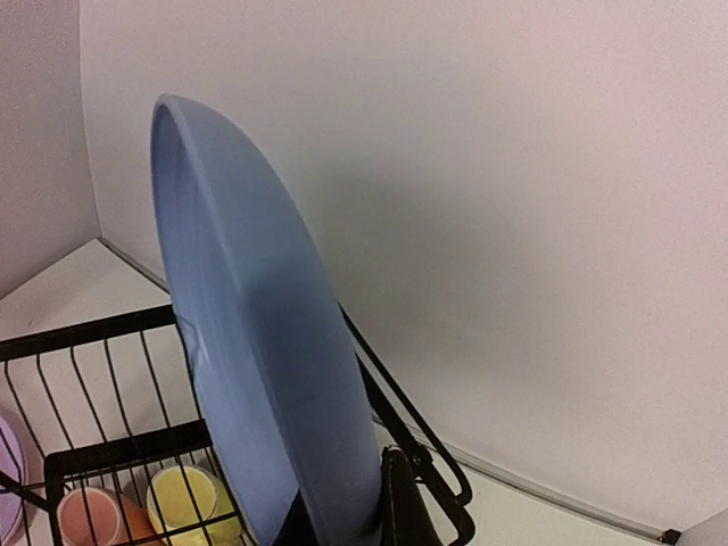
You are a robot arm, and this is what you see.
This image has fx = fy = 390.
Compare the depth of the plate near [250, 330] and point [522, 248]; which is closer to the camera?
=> the plate near [250, 330]
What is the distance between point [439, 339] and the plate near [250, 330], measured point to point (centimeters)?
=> around 36.0 cm
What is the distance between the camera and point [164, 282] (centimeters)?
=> around 58.0 cm
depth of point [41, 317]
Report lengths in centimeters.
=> around 45.5 cm
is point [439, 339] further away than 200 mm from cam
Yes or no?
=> yes
